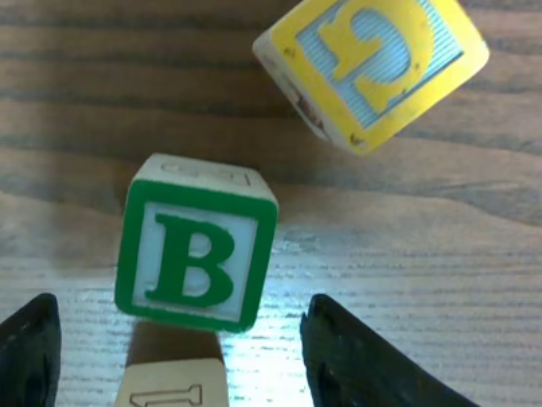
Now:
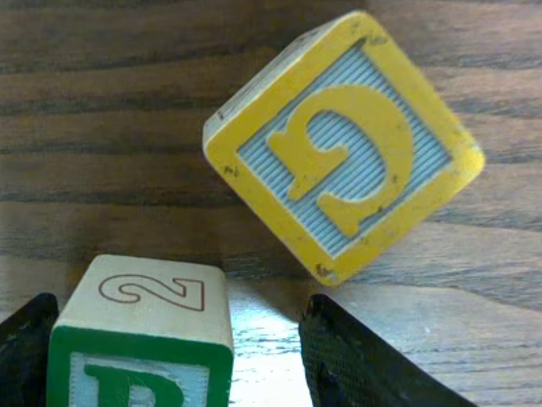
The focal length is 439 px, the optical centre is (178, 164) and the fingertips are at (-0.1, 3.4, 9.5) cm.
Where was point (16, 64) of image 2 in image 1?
out of view
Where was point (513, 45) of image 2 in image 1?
out of view
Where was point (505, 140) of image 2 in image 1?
[503, 73]
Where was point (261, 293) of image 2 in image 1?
[287, 198]
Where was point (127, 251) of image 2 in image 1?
[177, 153]
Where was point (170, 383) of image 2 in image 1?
[224, 232]
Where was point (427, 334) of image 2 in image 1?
[428, 240]
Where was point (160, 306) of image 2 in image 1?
[215, 179]
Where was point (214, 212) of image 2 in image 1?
[254, 122]
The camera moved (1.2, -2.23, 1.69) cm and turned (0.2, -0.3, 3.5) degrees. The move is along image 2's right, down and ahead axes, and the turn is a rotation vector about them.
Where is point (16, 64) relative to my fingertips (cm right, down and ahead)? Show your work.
Match in image 1: out of view, so can't triangulate
Depth ≈ 9.3 cm
Right of the camera = (x - centre x) * depth / focal length = (16 - 178) * 9.3 / 439 = -3.4 cm
Down from the camera = (y - centre y) * depth / focal length = (64 - 164) * 9.3 / 439 = -2.1 cm
From the fingertips = (right, down, depth) - fingertips = (-3.4, -2.1, 9.3) - (-0.1, 3.4, 9.5) = (-3.3, -5.5, -0.2) cm
Between the fingers? no
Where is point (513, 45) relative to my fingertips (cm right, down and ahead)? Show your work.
Match in image 1: out of view, so can't triangulate
Depth ≈ 8.7 cm
Right of the camera = (x - centre x) * depth / focal length = (513 - 178) * 8.7 / 439 = 6.6 cm
Down from the camera = (y - centre y) * depth / focal length = (45 - 164) * 8.7 / 439 = -2.4 cm
From the fingertips = (right, down, depth) - fingertips = (6.6, -2.4, 8.7) - (-0.1, 3.4, 9.5) = (6.7, -5.8, -0.8) cm
Between the fingers? no
